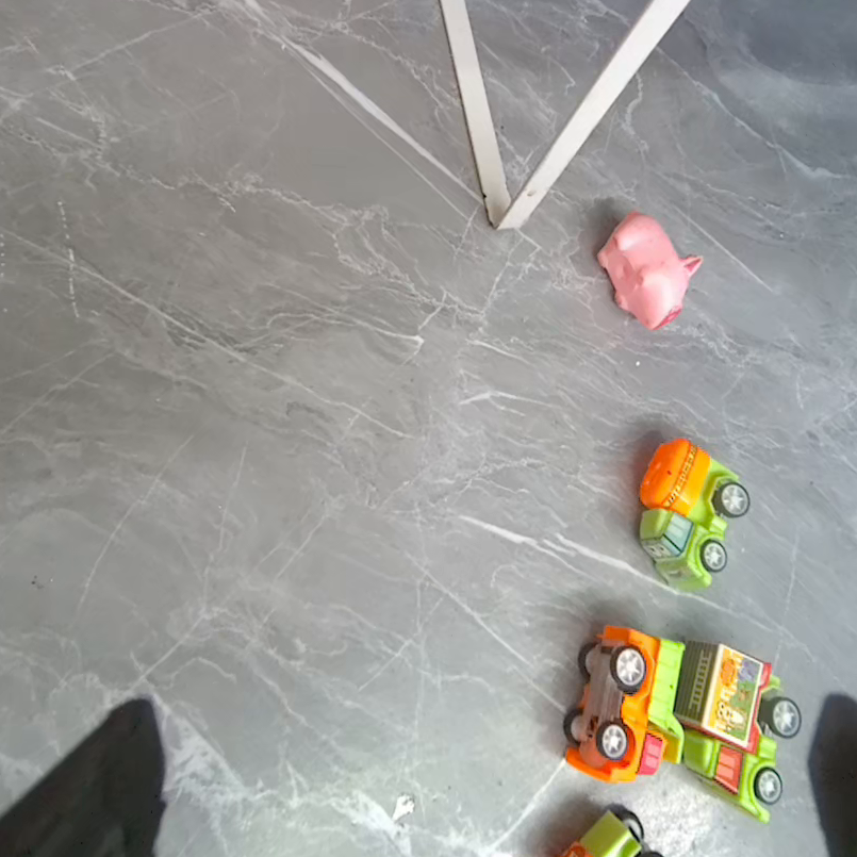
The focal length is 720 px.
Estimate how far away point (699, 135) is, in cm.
37.0
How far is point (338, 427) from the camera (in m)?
0.266
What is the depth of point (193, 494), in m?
0.244
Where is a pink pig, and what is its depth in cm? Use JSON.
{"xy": [640, 260], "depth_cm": 30.3}
